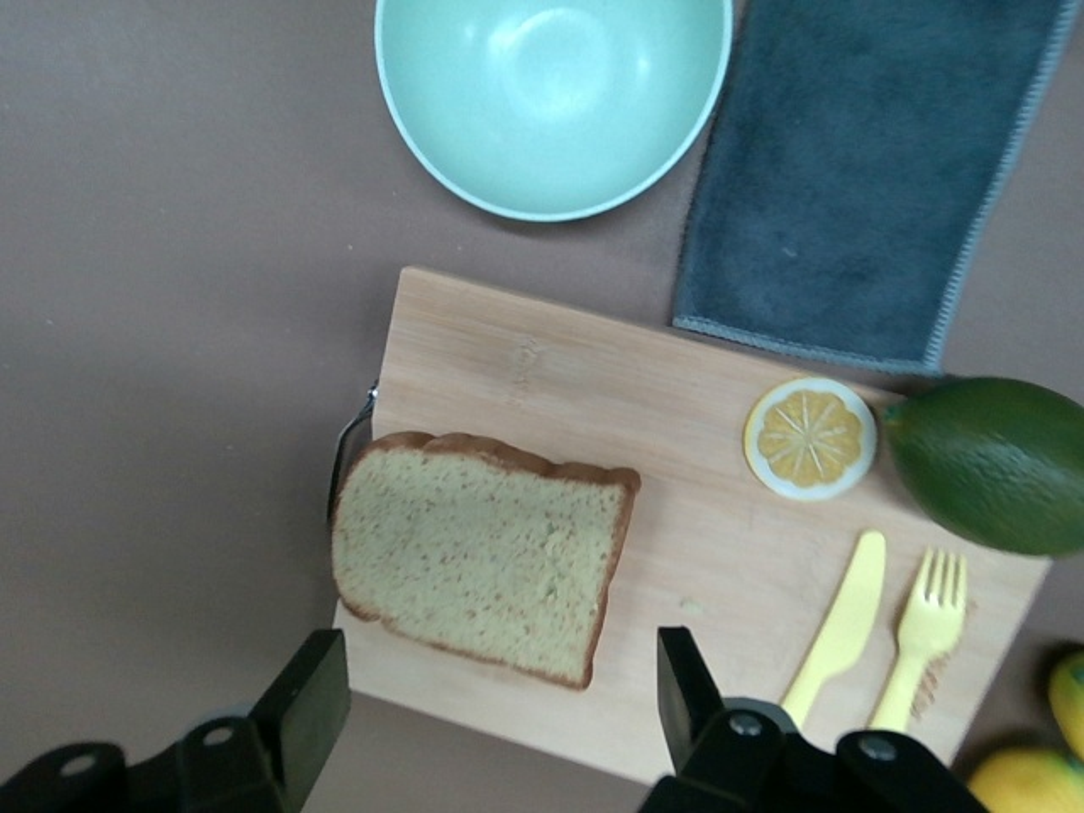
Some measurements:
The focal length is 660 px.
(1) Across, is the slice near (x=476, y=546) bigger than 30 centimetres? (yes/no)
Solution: no
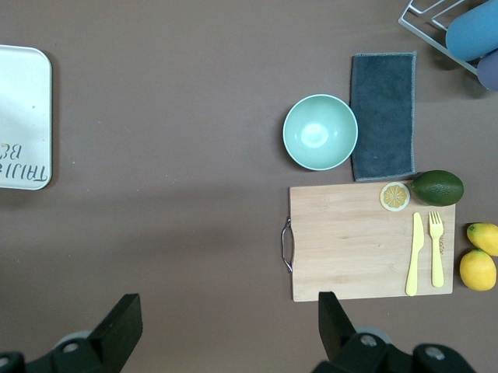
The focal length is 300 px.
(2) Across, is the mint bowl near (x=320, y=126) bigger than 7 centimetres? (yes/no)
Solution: yes
